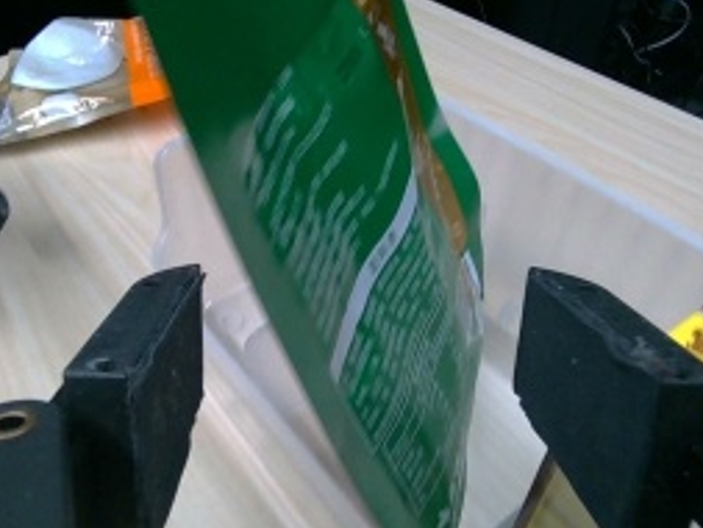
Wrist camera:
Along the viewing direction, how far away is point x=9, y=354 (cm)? 28cm
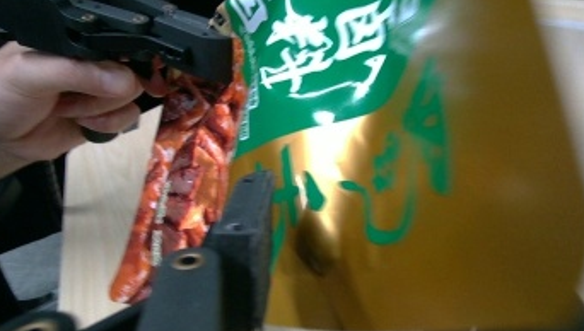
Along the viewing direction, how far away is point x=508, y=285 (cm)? 6cm
